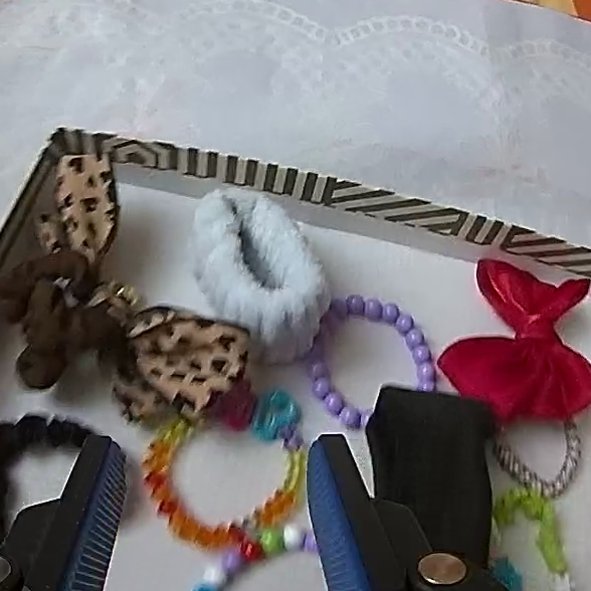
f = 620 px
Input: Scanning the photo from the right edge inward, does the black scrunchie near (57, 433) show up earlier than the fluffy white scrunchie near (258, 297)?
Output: no
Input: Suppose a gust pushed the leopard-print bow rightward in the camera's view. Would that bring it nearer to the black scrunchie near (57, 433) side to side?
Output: no
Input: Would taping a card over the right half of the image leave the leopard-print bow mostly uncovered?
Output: yes
